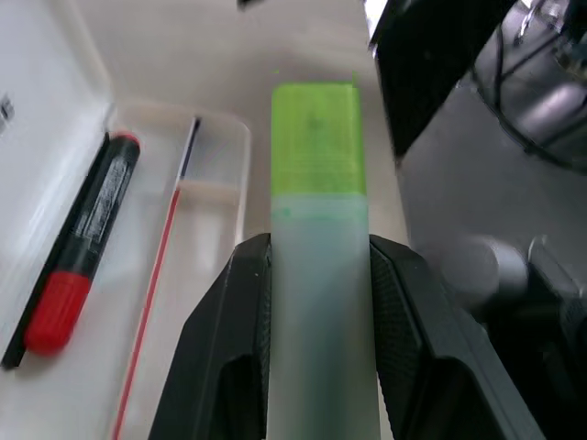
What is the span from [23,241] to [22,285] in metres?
0.02

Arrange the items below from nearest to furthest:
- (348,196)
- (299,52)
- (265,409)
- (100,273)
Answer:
(265,409)
(348,196)
(100,273)
(299,52)

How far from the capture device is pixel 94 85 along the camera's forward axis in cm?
20.7

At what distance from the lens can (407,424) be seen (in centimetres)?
6.4

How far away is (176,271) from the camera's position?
0.18 metres

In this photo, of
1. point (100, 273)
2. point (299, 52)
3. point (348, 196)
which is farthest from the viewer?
point (299, 52)

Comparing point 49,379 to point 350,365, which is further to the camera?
point 49,379

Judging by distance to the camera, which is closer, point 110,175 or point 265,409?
point 265,409

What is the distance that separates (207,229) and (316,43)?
0.21 meters

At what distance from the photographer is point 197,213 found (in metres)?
0.20

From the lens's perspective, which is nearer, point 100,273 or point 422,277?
point 422,277

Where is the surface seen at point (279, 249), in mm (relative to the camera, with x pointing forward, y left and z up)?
(87, 3, -7)

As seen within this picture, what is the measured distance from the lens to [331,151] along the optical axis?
0.299ft

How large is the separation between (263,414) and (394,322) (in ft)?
0.10

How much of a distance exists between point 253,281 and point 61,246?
12.8 cm

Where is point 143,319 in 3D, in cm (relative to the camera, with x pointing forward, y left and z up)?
(15.9, 6.5, -4.3)

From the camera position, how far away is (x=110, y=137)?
0.654 ft

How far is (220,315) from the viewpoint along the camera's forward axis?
0.06 m

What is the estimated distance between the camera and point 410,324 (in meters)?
0.06

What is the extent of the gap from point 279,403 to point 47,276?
125mm

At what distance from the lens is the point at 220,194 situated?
7.76 inches

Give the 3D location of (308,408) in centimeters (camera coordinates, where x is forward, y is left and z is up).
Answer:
(7.7, -0.4, -4.0)

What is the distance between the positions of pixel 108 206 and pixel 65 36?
0.09 metres
